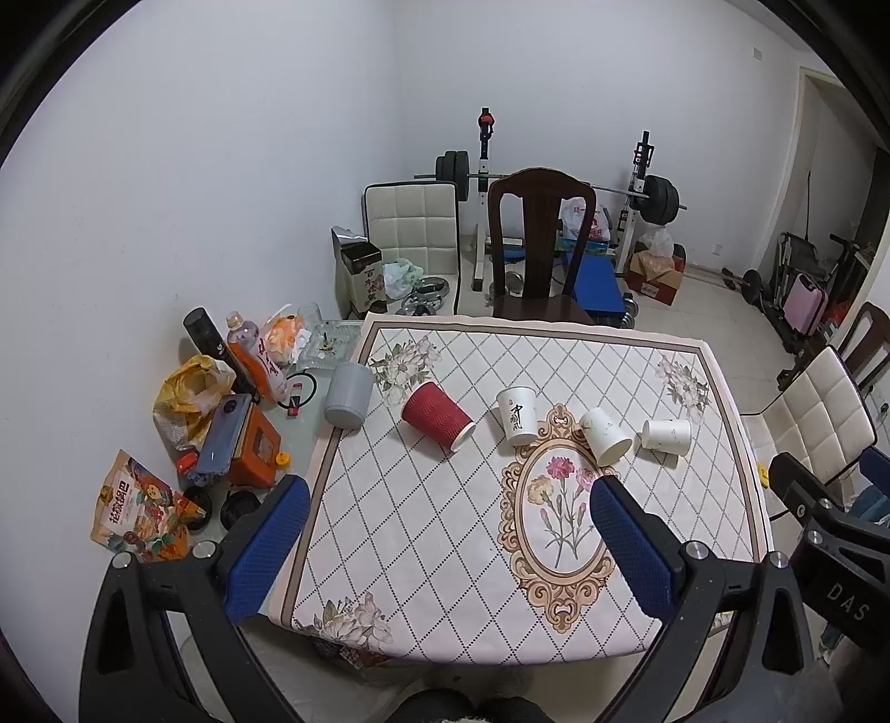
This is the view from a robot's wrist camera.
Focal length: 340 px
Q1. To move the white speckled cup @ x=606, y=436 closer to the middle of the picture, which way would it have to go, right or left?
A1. left

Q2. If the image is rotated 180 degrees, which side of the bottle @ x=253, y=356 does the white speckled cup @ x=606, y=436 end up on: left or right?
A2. left

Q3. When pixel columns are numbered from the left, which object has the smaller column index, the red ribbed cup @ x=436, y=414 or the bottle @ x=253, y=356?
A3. the bottle

